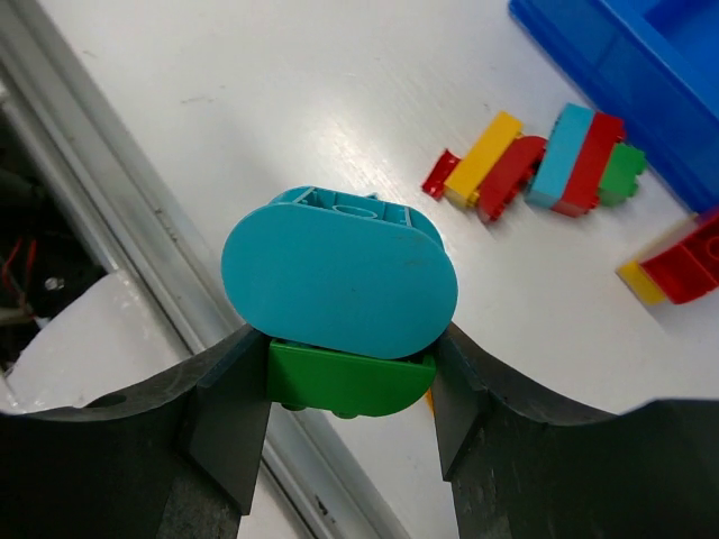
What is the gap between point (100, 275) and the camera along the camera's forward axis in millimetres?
367

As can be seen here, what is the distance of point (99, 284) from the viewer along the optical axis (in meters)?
0.363

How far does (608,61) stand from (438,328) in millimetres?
255

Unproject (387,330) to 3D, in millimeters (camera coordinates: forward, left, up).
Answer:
(118, -5, -17)

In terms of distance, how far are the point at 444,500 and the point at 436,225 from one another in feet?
0.646

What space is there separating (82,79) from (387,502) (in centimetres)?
44.2

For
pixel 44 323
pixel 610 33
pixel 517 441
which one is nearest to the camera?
pixel 517 441

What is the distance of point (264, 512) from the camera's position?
1.058ft

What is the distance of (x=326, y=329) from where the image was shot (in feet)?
0.390

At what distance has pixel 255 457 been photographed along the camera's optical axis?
0.119m

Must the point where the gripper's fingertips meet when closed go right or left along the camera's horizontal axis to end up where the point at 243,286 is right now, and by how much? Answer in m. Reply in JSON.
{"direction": "left", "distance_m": 0.028}

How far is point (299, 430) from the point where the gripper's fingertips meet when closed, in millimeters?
219

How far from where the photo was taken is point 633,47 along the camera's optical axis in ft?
0.826

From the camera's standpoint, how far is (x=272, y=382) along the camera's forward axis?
127 millimetres

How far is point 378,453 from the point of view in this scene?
0.319m

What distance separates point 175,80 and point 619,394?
426 mm

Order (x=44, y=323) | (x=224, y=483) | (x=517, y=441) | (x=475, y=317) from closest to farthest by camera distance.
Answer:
(x=517, y=441) → (x=224, y=483) → (x=475, y=317) → (x=44, y=323)

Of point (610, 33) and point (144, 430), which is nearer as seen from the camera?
point (144, 430)

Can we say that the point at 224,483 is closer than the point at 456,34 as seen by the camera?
Yes

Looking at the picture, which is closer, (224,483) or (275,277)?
(224,483)

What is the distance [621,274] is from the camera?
0.301 metres

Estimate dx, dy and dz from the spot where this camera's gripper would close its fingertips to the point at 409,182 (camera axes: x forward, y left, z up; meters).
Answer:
(0.186, -0.036, 0.083)

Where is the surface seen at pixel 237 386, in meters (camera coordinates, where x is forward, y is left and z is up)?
(0.102, 0.031, -0.028)

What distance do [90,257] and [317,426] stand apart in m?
0.237

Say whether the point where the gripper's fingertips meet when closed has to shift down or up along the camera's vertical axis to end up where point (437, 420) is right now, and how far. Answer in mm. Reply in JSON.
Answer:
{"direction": "down", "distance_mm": 25}

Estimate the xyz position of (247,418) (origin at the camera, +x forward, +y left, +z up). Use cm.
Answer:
(11.1, 3.1, -3.8)

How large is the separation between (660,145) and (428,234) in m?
0.236
